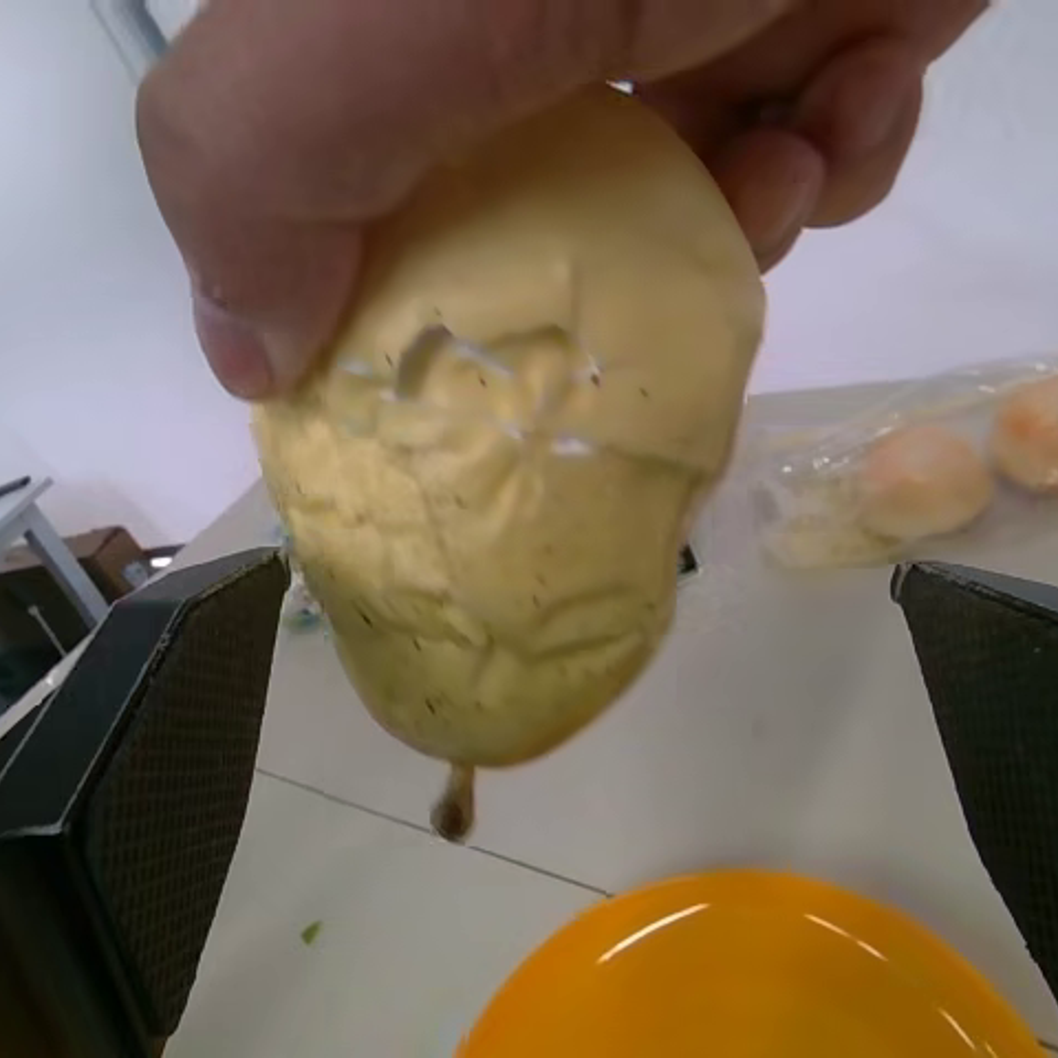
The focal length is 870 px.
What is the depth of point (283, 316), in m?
0.087
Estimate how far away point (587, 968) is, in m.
0.322
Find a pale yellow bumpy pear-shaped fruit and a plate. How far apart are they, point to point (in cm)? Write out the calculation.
Pale yellow bumpy pear-shaped fruit: pixel (497, 457), depth ≈ 8.3 cm
Plate: pixel (737, 964), depth ≈ 30.2 cm
Offset across the image ≈ 18.6 cm
Depth offset = 30.2 - 8.3 = 21.9 cm
Distance = √(offset across the image² + depth offset²) = √(18.6² + 21.9²) = 28.7 cm
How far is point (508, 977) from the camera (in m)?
0.322
